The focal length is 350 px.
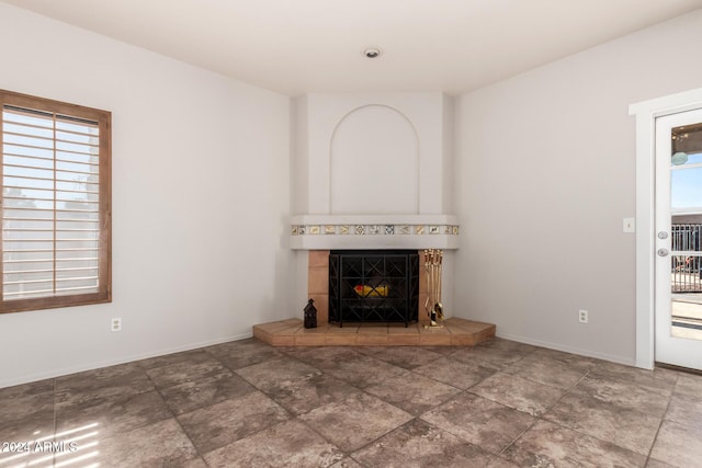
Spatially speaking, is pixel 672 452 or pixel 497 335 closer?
pixel 672 452

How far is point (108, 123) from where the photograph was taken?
111 inches

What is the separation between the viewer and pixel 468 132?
391cm

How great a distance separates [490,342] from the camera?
3432mm

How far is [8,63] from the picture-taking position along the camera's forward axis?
2.45 metres

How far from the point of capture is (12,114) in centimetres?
245

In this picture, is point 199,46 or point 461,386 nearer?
point 461,386

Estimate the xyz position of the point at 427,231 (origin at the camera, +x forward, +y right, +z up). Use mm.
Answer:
(3785, 814, 23)

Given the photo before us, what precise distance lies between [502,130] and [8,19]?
411 centimetres

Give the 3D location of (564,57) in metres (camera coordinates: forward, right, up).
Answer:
(3.14, 1.89, 1.57)

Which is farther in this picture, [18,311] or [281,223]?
[281,223]

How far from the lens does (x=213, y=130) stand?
3.43 meters

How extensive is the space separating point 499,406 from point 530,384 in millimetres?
471

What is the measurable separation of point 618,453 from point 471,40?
9.40 feet

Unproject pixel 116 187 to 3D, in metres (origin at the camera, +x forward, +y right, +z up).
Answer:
(2.88, -1.90, 0.37)

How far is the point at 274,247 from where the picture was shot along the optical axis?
12.8ft

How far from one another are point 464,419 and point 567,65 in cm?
307

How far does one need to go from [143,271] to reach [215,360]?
97cm

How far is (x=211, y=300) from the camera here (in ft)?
11.2

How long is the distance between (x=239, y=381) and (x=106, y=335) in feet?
4.01

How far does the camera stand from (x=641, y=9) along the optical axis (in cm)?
246

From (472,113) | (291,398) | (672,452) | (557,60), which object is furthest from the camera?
(472,113)

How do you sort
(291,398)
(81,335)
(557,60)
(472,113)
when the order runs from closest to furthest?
(291,398) → (81,335) → (557,60) → (472,113)
